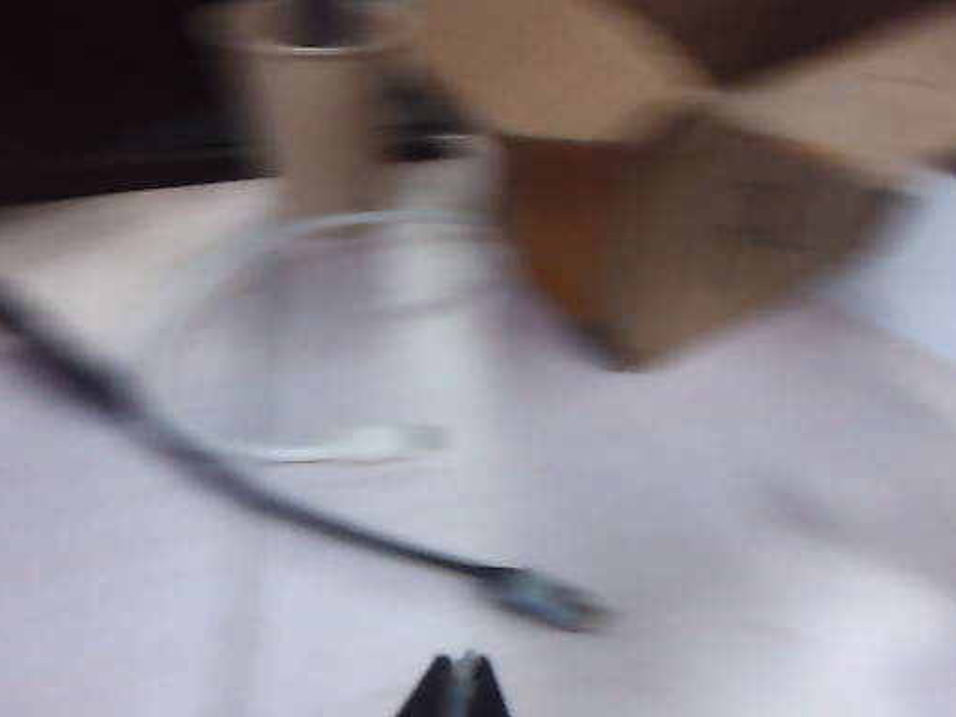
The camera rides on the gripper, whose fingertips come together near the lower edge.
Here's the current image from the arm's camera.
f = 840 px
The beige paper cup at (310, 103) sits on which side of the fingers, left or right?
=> The answer is left.
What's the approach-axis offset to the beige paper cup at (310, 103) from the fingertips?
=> Around 29.0 cm forward.
